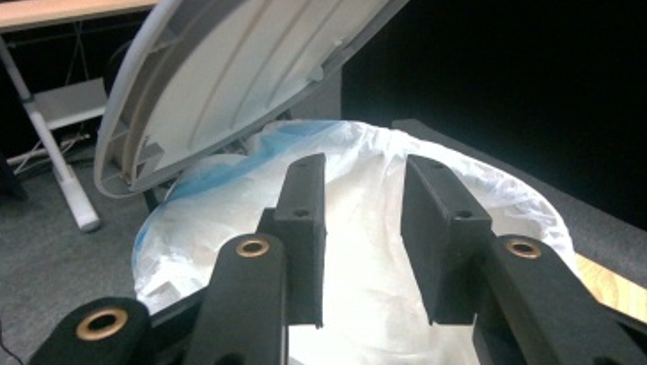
> Roughly how far is the lid at x=247, y=61 from pixel x=603, y=147 in the actual scene in mm?
1392
> Which sits closer to the camera, pixel x=275, y=62 or the lid at x=247, y=61, in this frame?
lid at x=247, y=61
> For pixel x=546, y=11 and pixel x=525, y=273, which is farther from the camera?
pixel x=546, y=11
> Can you tell me whether pixel x=98, y=48 or pixel x=603, y=147 is closer to the camera?
pixel x=603, y=147
> I want to know how far pixel x=77, y=234 is from the camera. I need it in mm.
1408
> Measure the straight-line distance from pixel x=525, y=273 to pixel x=546, y=11. I need it in mm.
1343
> Work out how far pixel x=304, y=256 is from the camera's viewpoint. I need it in mm.
77
> Q: distance between pixel x=98, y=48 and pixel x=275, y=62 in mm?
1698
